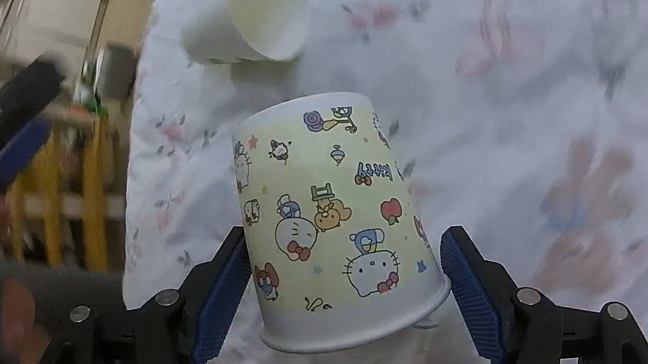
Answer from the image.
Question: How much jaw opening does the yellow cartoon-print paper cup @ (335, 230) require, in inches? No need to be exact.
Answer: Something like 2 in.

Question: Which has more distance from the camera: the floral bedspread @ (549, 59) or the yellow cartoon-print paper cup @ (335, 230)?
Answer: The floral bedspread is the more distant one.

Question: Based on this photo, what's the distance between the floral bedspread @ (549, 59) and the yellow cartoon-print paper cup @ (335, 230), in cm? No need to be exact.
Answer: ~14 cm

